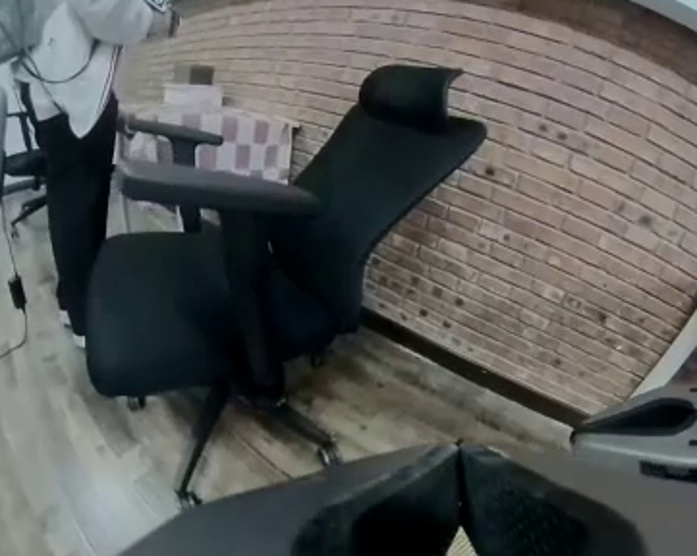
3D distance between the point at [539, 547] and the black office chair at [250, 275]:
40cm
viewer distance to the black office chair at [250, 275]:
40cm
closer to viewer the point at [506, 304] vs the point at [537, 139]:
the point at [537, 139]
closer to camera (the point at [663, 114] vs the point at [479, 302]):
the point at [663, 114]
